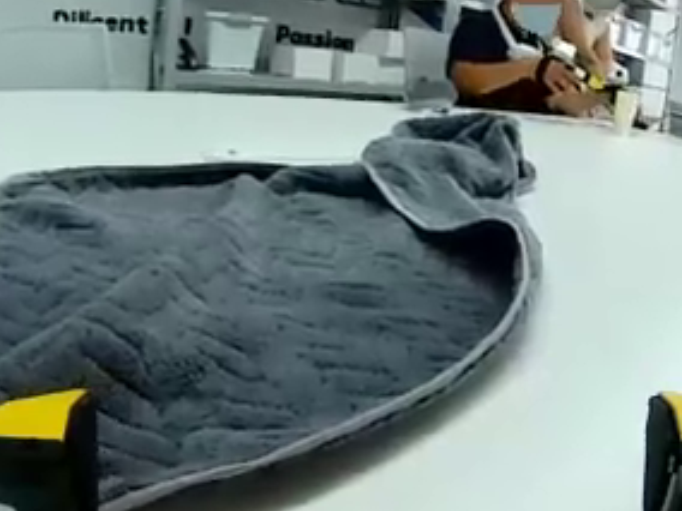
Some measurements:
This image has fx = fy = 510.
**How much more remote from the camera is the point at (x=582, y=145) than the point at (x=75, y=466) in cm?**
Around 95.4 cm.

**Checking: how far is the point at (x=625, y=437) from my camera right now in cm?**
Around 18.4 cm.

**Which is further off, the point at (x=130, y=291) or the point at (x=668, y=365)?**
The point at (x=668, y=365).

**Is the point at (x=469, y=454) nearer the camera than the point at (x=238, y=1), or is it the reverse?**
The point at (x=469, y=454).

